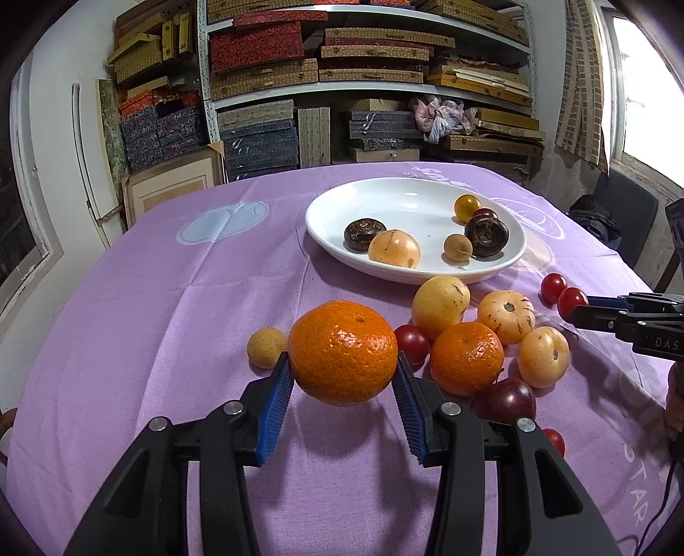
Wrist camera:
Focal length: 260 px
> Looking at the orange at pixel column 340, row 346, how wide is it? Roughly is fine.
Probably around 4 cm.
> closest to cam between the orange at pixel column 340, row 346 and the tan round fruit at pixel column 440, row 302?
The orange is nearer.
